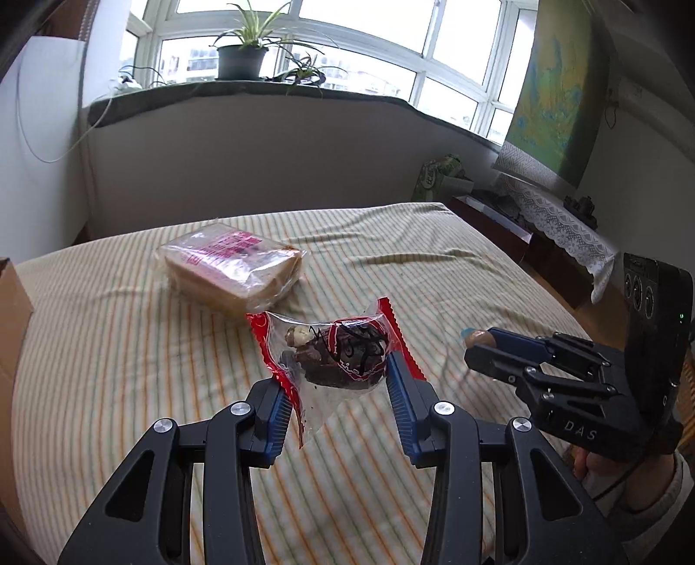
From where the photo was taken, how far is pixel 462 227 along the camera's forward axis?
41.7 centimetres

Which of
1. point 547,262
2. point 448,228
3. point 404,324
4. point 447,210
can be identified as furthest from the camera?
point 547,262

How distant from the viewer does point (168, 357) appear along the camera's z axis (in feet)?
0.509

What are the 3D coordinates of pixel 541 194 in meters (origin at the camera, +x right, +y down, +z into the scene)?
(0.966, -0.461, 0.969)

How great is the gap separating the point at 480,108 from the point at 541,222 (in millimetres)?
1339

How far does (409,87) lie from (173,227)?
1747 mm

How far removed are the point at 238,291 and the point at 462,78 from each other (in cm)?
212.7

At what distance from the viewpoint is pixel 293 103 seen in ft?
1.828

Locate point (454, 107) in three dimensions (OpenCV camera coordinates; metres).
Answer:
(0.831, -1.354, 1.524)

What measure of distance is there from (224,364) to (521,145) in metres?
1.408

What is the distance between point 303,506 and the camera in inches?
4.15

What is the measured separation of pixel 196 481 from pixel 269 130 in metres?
0.711

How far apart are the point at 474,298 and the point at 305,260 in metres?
0.193

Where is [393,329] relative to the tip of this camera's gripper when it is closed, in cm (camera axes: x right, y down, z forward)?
(2.6, -1.4, 0.5)

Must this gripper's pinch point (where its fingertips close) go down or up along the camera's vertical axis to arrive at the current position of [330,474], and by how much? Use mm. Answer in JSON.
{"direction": "down", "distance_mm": 69}

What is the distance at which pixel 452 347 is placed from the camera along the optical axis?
21.4 centimetres

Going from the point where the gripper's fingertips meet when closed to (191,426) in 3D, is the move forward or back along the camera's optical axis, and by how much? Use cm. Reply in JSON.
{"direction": "back", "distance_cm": 6.1}

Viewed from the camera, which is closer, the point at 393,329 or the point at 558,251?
the point at 393,329

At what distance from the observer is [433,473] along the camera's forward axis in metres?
0.130

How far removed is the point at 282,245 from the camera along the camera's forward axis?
0.733ft

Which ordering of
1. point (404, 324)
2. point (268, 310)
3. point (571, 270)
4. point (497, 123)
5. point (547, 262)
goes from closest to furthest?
point (268, 310)
point (404, 324)
point (571, 270)
point (547, 262)
point (497, 123)

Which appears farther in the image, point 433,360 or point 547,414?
point 433,360

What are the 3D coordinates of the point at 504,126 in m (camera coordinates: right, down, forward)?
(1.295, -1.298, 1.552)

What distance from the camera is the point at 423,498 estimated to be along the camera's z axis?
11.6cm

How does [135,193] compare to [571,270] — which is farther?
[571,270]

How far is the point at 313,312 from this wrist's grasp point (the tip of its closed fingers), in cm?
9.3

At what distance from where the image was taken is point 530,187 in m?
0.997
